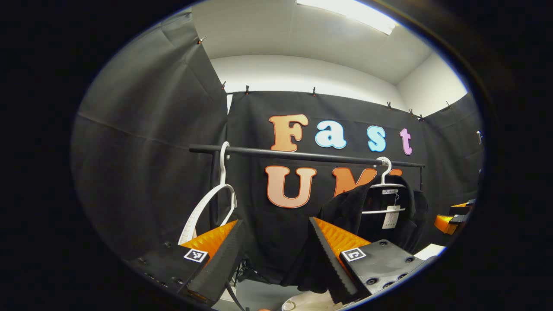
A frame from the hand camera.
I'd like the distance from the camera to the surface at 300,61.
2005 millimeters

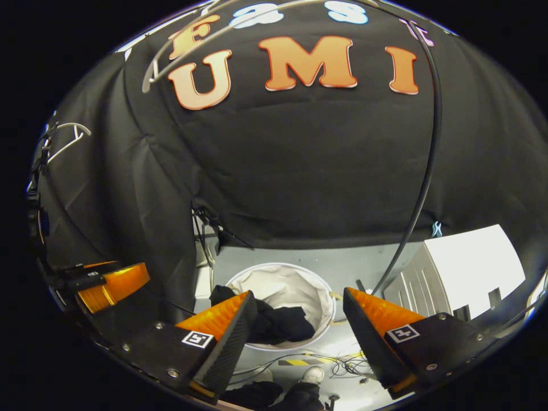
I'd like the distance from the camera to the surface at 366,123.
660 millimeters

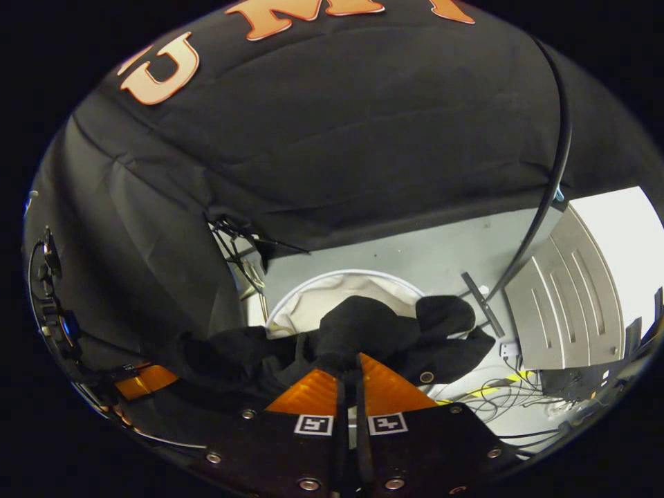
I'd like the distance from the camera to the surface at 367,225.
1107 millimeters

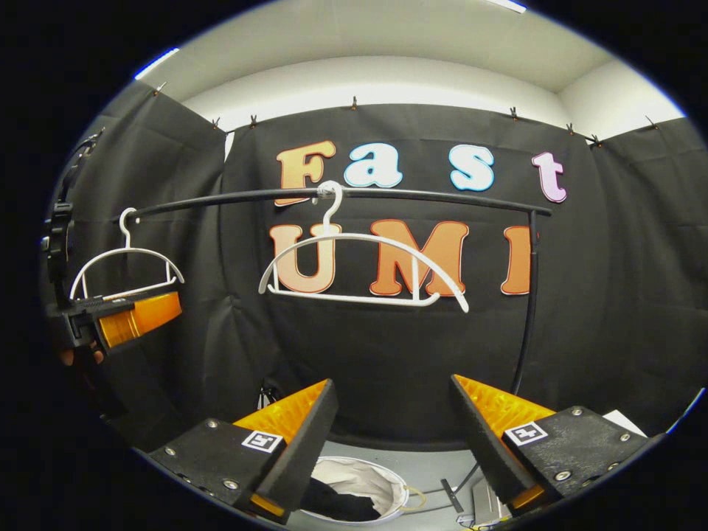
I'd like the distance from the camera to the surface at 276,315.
1084 millimeters

